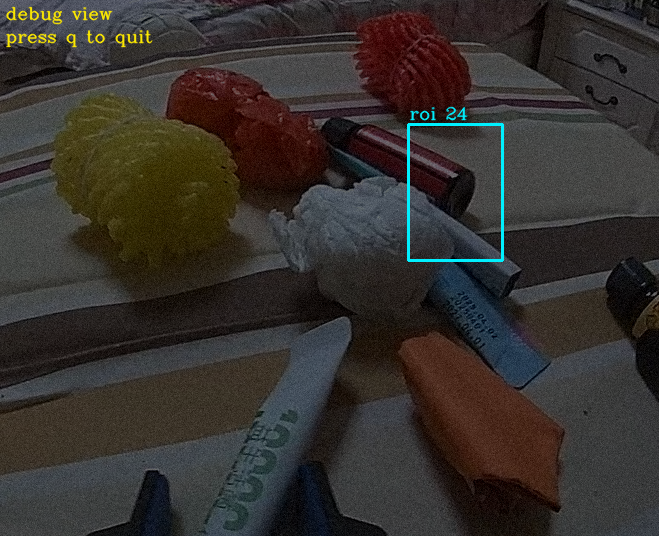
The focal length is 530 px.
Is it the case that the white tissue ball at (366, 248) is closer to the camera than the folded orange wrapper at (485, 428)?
nope

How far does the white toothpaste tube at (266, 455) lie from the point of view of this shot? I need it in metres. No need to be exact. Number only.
0.11

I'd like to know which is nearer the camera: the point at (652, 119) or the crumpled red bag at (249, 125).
crumpled red bag at (249, 125)

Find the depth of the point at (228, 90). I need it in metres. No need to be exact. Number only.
0.20

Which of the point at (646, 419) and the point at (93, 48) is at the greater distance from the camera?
point at (93, 48)

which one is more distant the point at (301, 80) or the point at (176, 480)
point at (301, 80)

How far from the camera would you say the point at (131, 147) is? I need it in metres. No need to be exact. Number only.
0.16

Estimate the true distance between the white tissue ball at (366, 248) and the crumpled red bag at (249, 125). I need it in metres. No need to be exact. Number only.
0.08

